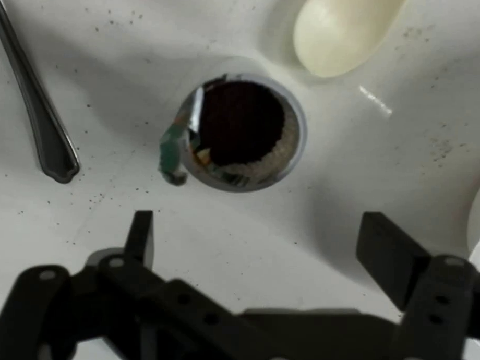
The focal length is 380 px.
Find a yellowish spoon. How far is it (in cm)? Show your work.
Position in the image: (341, 27)
Edges: (293, 38), (383, 38)
Size in pixels = 383 - 293 = 90 px
Actual size ≈ 3.8 cm
Distance from the camera = focal length × actual size / size in pixels = 380 × 3.8 / 90 = 16.0 cm
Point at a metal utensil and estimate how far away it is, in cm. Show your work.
Position in the image: (58, 158)
Edges: (13, 28), (66, 182)
Size in pixels = √((66 - 13)² + (182 - 28)²) = 163 px
Actual size ≈ 8.1 cm
Distance from the camera = focal length × actual size / size in pixels = 380 × 8.1 / 163 = 18.9 cm
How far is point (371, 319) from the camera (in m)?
0.094
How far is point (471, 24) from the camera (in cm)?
15.7
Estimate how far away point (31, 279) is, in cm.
10.5
